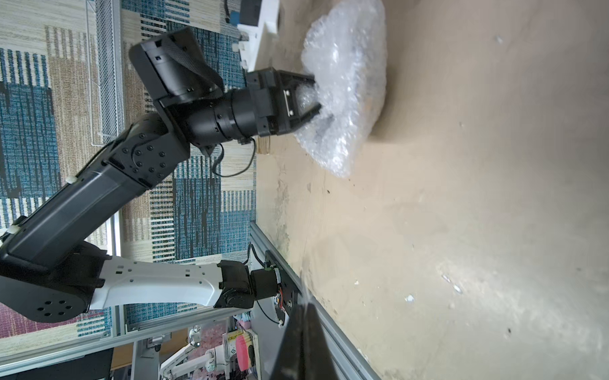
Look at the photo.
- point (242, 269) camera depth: 506 mm
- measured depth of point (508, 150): 149 mm
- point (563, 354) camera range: 130 mm
